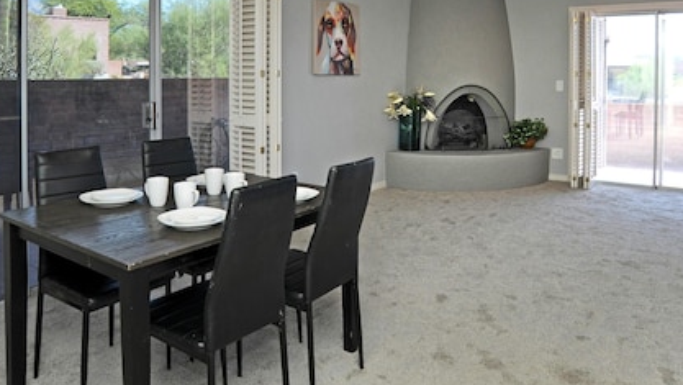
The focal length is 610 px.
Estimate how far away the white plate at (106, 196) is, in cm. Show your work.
Edge pixels: (79, 200), (143, 193)
Physical span ≈ 26.6 cm
Span in the image = √((143 - 79)² + (200 - 193)²) = 64 px
Depth = focal length × physical span / span in the image = 610 × 26.6 / 64 = 253.5 cm
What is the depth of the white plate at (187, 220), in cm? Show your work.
Edge pixels: (157, 220), (226, 216)
Physical span ≈ 24.9 cm
Span in the image = √((226 - 157)² + (220 - 216)²) = 69 px
Depth = focal length × physical span / span in the image = 610 × 24.9 / 69 = 220.1 cm
